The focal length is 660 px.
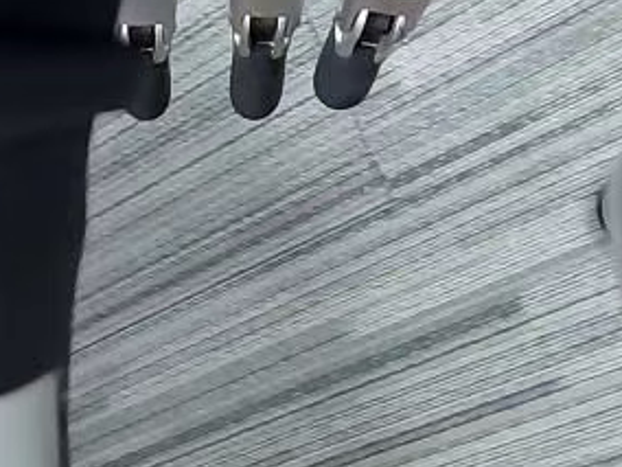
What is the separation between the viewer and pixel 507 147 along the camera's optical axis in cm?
58.6

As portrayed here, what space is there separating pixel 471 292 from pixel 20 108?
0.561 metres

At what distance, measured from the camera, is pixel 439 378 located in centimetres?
58.3

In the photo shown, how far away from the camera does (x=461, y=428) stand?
0.578 m

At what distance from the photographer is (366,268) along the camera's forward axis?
59.5 centimetres

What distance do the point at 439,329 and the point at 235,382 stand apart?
183 millimetres

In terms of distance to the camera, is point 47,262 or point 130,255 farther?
point 130,255

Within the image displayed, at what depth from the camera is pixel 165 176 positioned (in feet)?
2.057

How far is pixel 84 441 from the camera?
0.628m

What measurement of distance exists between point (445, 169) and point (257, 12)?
1.423 feet

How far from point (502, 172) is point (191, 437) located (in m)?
0.357

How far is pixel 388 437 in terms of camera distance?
585 mm

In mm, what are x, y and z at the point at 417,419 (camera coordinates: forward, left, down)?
(583, -86, 157)

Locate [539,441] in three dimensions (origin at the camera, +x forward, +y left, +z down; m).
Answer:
(0.570, -0.175, 0.166)

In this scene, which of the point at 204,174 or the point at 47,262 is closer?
the point at 47,262

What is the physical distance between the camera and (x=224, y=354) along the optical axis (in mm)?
610

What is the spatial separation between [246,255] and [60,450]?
21.68 inches

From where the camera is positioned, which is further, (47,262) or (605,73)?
(605,73)

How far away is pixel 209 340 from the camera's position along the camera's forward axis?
61.3 centimetres

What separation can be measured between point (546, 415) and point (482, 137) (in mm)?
227

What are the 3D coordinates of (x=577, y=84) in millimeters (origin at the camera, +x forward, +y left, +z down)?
(582, -200, -115)
